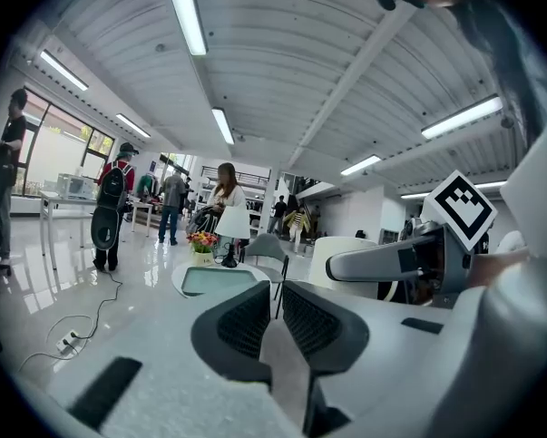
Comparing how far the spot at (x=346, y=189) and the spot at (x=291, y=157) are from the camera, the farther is the spot at (x=346, y=189).
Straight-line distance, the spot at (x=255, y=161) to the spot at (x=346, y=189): 12.3 feet.
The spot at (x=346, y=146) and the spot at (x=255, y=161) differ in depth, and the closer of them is the spot at (x=346, y=146).
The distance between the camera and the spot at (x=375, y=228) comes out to 13.6 feet.
